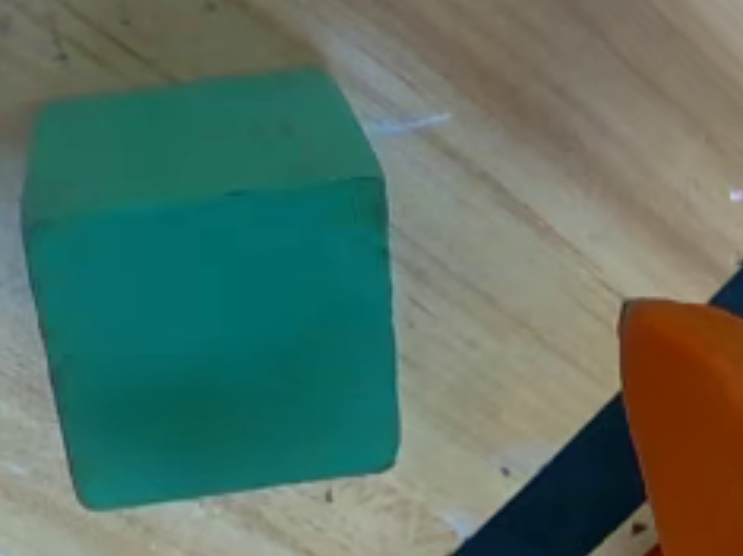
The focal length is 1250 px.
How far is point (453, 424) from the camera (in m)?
0.200
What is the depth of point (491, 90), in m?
0.174
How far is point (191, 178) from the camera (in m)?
0.141
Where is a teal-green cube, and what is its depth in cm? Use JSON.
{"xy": [203, 216], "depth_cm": 13.6}
